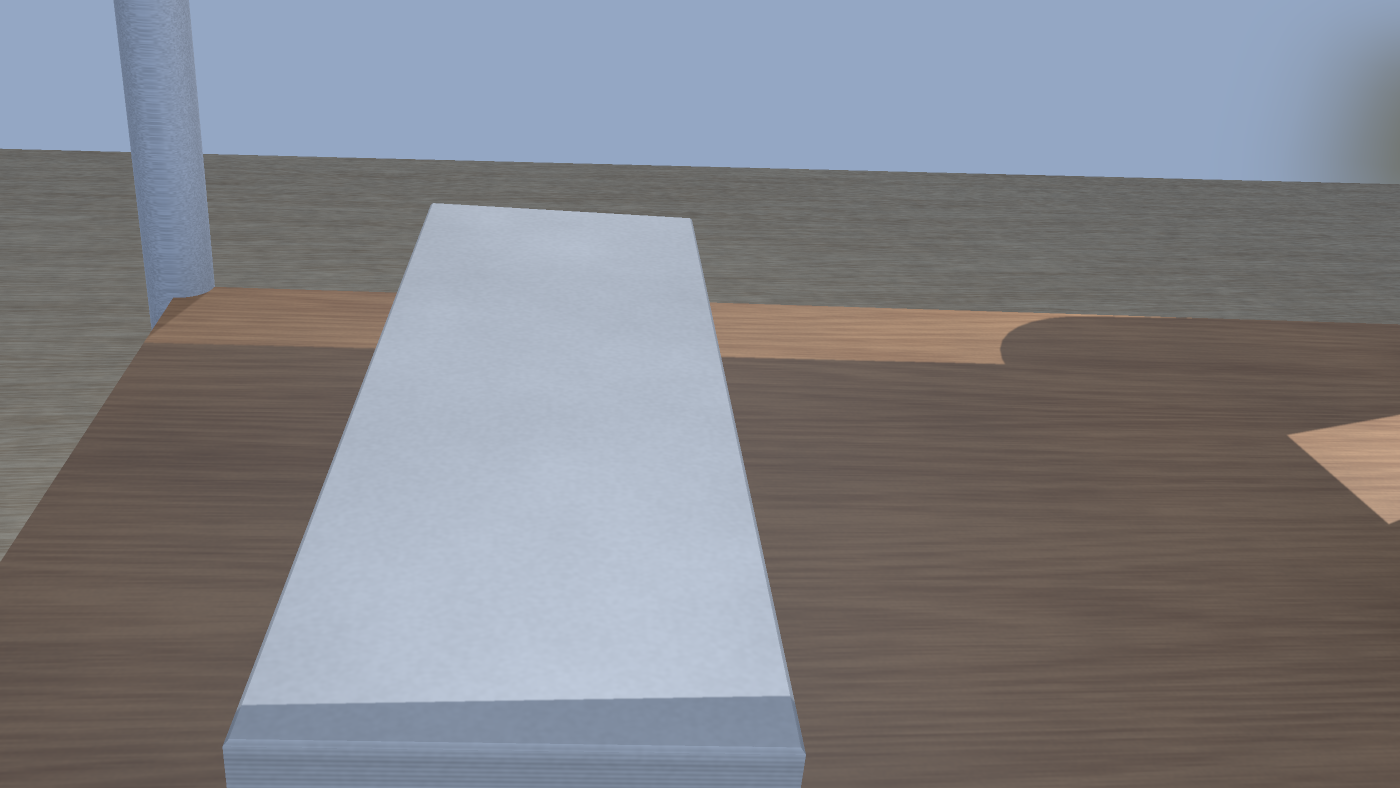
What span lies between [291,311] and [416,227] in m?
3.797

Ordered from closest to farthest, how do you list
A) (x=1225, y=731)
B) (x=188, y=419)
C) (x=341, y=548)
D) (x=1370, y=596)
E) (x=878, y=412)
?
(x=341, y=548), (x=1225, y=731), (x=1370, y=596), (x=188, y=419), (x=878, y=412)

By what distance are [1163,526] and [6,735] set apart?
0.193m

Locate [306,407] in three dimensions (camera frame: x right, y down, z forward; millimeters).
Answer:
(-79, 3, 250)

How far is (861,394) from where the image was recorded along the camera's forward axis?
0.911 feet

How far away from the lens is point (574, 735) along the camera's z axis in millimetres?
101

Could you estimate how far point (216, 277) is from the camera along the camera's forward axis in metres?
3.460

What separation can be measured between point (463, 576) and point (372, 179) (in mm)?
4467

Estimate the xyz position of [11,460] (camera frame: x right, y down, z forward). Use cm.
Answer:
(-138.5, 13.4, 251.7)

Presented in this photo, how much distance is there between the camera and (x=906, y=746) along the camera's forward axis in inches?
6.90

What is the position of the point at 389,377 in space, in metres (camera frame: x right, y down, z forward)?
(-0.039, -0.002, 0.156)

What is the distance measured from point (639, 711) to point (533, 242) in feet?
0.378

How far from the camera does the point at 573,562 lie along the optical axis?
0.123 meters

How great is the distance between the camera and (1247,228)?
475.6 cm

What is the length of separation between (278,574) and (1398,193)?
6.156 meters

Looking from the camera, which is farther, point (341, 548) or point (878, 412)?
point (878, 412)

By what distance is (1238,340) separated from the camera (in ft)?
1.072

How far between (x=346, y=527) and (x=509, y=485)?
0.018 meters

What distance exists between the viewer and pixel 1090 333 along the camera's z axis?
32.2 centimetres

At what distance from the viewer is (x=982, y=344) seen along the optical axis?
12.19 inches

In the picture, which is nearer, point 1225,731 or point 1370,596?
point 1225,731

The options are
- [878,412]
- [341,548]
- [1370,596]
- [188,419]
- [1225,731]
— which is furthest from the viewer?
[878,412]
